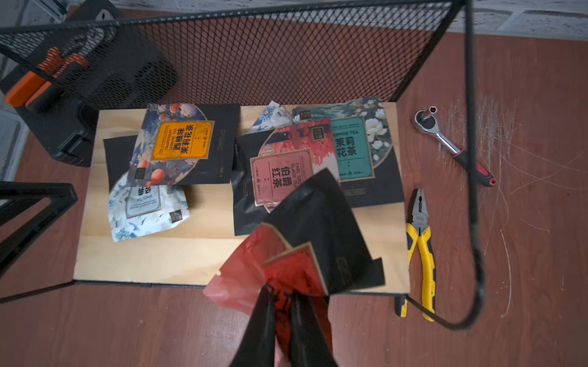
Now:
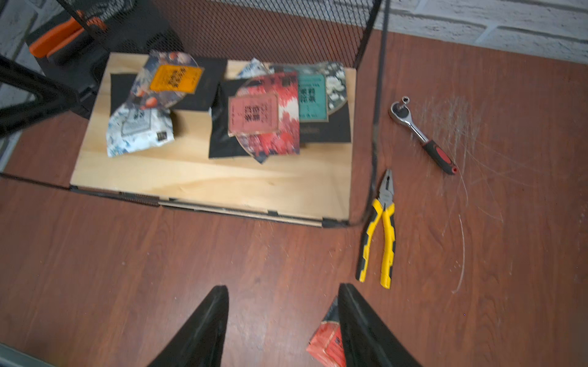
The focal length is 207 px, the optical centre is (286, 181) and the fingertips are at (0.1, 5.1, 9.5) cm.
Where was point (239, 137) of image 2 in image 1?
[269, 207]
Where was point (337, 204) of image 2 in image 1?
[396, 278]
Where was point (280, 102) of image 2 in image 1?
[314, 160]
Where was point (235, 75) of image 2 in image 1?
[251, 125]
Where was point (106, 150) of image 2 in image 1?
[110, 233]
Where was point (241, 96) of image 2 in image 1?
[265, 155]
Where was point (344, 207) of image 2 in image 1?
[404, 281]
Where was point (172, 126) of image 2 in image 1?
[186, 200]
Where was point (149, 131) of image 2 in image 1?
[160, 211]
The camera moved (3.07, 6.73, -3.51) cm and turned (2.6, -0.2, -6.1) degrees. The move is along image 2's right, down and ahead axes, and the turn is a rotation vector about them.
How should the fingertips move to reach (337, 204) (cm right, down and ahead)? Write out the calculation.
In image 1: (396, 278)
Lens distortion: small
Without the rotation = (396, 278) rotated by (-2.6, 0.2, 6.1) degrees = (388, 301)
Disparity in y = 301 - 204 = 97 px
Pixels from centre = 301 - 181 = 120 px
Depth = (focal length * move down - pixels from centre * move ahead) / disparity = (207 * 6.73 - 120 * (-3.51)) / 97 = (1393.11 - (-421.2)) / 97 = 1814.31 / 97 = 18.7 cm
Right of the camera = (x - centre x) * depth / focal length = (337 - 286) * 18.7 / 207 = 4.6 cm
Down from the camera = (y - centre y) * depth / focal length = (204 - 181) * 18.7 / 207 = 2.1 cm
Offset = (right, down, depth) - fingertips = (4.6, 2.1, 18.7) - (0.1, 5.1, 9.5) = (4.5, -3.0, 9.2) cm
Between the fingers? no
